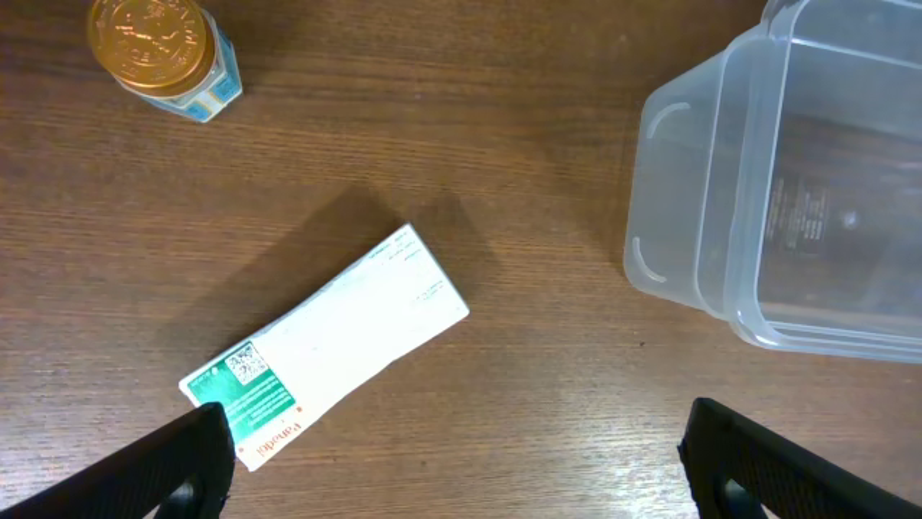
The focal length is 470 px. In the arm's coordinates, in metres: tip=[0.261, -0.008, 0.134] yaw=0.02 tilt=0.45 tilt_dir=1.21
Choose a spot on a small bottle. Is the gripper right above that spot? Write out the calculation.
Small bottle: at (162, 45)
Going straight down, the gripper lands at: (414, 325)
Offset right in the picture ≈ -0.093 m
Offset up in the picture ≈ 0.107 m
Picture right, in the arm's axes = (cos(yaw), sin(yaw)) = (cos(0.02), sin(0.02)) = (1.000, 0.020)
Picture up, in the arm's axes = (-sin(yaw), cos(yaw)) = (-0.020, 1.000)
Move = offset right · picture right + offset up · picture up = -0.093 · (1.000, 0.020) + 0.107 · (-0.020, 1.000) = (-0.095, 0.105) m
New position = tip + move = (0.261, -0.008) + (-0.095, 0.105) = (0.166, 0.097) m
Distance to move = √((-0.095)² + 0.105²) = 0.142 m
Lined up (within 0.02 m)? 0.142 ≥ 0.02, so no
